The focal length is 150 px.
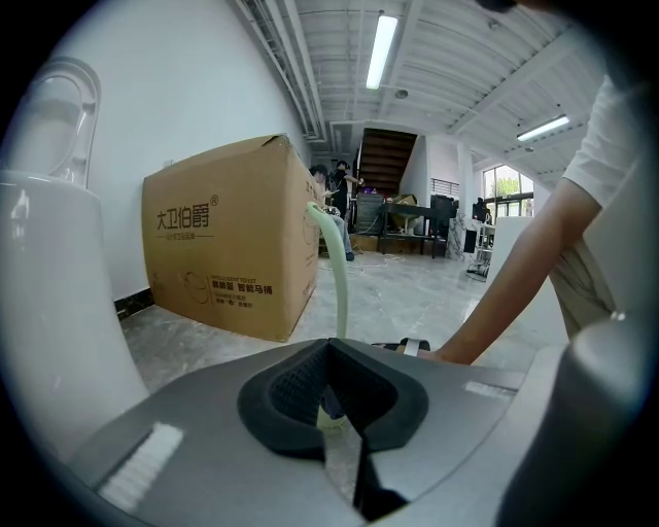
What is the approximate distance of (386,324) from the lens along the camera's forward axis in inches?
24.41

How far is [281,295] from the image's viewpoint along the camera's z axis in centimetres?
46.5

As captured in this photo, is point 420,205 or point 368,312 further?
point 420,205

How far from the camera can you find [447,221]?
284.1cm

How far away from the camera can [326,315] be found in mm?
686

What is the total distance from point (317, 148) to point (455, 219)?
3.732m

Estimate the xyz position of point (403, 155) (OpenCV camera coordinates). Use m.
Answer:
(1.815, -2.725, 3.286)

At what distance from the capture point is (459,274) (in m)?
1.492

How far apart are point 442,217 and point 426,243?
0.620 m

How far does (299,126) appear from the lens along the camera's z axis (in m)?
2.470

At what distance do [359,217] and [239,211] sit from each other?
2809mm

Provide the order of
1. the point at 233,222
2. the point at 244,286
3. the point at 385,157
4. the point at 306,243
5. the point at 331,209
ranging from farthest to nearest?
the point at 385,157
the point at 331,209
the point at 306,243
the point at 244,286
the point at 233,222

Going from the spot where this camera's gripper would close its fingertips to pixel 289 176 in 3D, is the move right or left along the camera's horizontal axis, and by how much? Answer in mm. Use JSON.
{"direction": "left", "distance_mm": 126}

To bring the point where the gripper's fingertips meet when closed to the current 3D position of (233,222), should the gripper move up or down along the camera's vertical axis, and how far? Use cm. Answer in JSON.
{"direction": "up", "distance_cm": 17.4}

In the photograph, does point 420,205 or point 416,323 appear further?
point 420,205

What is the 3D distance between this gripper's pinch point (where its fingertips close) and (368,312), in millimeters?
666

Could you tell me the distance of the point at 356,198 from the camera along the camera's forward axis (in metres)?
2.927

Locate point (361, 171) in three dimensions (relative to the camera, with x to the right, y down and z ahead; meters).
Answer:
(0.838, -2.535, 3.890)

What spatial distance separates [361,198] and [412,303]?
2598mm

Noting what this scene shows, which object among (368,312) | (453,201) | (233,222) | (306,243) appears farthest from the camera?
(453,201)

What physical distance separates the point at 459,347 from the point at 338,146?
14.971 ft

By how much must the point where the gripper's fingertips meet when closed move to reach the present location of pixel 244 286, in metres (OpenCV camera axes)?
(-0.286, 0.022, 0.348)

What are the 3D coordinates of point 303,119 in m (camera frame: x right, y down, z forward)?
(-0.540, -2.743, 2.326)

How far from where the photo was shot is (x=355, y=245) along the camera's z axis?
297.1cm

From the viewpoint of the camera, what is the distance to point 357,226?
302.4 cm

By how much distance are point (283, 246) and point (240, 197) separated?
19.6cm

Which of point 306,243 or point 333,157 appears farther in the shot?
point 333,157
